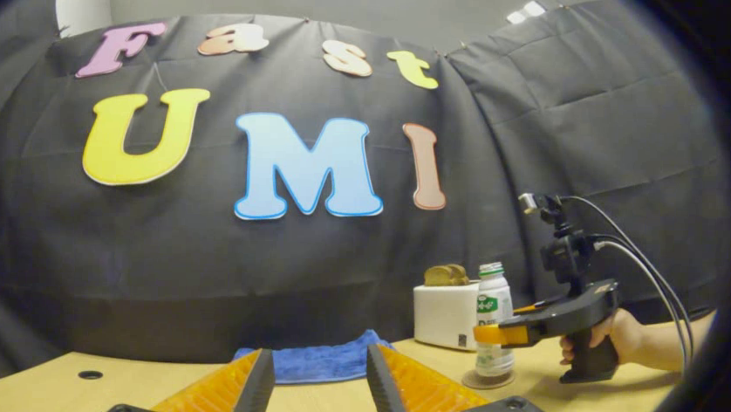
* **the coaster seen at column 486, row 381 range from camera:** 33.7 centimeters.
* **the surface at column 109, row 208-the surface at column 458, row 81 closer to camera:** The surface at column 109, row 208.
* **the surface at column 248, row 193 depth from viewpoint:** 59.4 centimeters.
* **the surface at column 185, row 150 depth from viewpoint:** 55.5 centimeters.
* **the surface at column 299, row 394 depth estimate:** 36.1 centimeters.
* **distance from camera to the surface at column 115, row 326:** 37.1 centimeters.
* **the surface at column 222, row 345 camera range:** 48.4 centimeters.
* **distance from the coaster seen at column 486, row 381 to the surface at column 115, row 326:** 76.4 centimeters.
